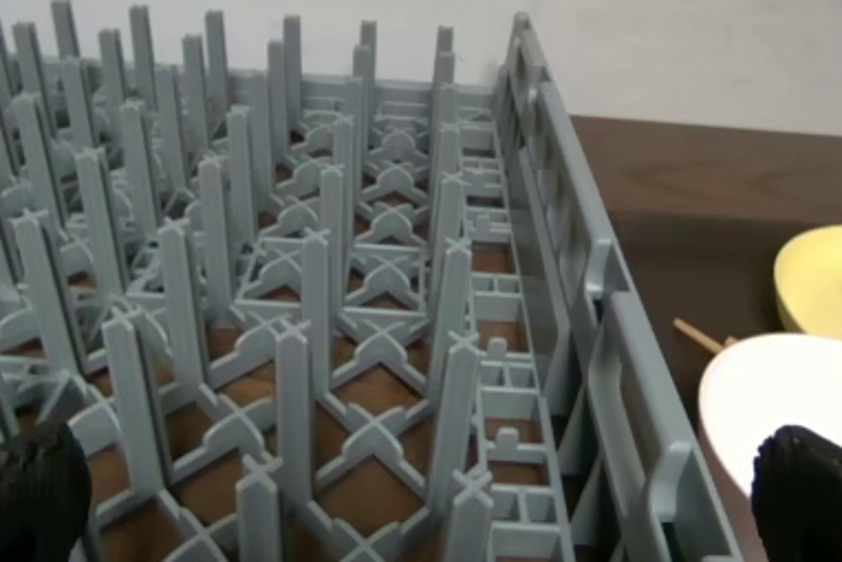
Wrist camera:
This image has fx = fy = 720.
| end effector tip to the plate near (x=836, y=258) distance | 0.411 metres |
| fingertip-to-white bowl near (x=801, y=380) distance | 0.263 metres |
